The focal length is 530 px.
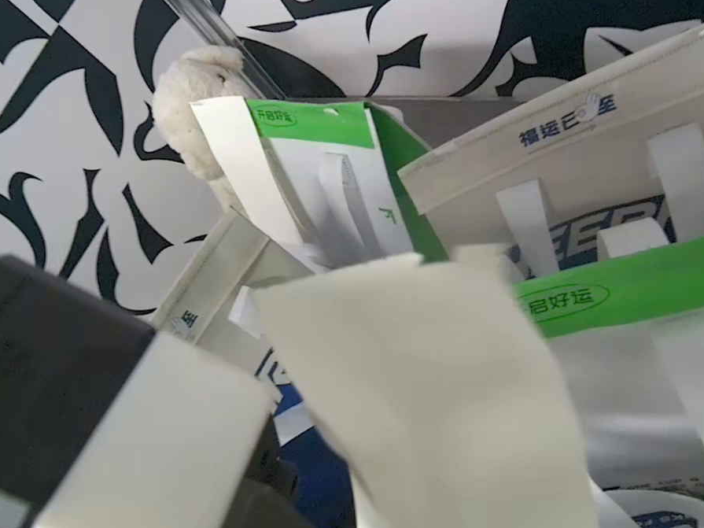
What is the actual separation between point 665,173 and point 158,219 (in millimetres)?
724

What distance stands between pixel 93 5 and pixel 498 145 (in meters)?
0.644

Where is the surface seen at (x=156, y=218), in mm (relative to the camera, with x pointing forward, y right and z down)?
(830, -287, -63)

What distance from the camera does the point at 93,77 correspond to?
0.734 m

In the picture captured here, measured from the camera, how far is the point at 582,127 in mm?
271

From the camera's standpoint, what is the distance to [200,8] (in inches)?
31.29

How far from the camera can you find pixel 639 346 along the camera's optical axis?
0.224 meters

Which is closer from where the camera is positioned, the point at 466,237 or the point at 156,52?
the point at 466,237

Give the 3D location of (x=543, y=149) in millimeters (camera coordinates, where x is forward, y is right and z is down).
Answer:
(283, 106, -59)

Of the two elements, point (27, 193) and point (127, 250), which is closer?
point (27, 193)

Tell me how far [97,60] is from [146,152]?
0.124m

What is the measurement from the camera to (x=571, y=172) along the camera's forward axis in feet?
0.947

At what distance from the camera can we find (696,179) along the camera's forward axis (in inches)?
10.55

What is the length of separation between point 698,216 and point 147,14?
74.2cm

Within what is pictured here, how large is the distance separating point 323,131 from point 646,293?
26.0cm

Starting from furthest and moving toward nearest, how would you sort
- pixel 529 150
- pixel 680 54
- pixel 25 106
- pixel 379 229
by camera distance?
pixel 25 106
pixel 379 229
pixel 529 150
pixel 680 54

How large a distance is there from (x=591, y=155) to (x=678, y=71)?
0.183ft

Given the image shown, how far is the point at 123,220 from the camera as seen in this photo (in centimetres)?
79.4

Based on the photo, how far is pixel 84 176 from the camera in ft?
2.453

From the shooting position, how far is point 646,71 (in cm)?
24.8

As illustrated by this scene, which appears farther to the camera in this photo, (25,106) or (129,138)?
(129,138)

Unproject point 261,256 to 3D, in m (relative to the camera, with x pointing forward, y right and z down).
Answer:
(0.393, -0.063, -0.005)

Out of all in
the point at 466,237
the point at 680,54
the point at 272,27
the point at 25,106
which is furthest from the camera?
the point at 272,27
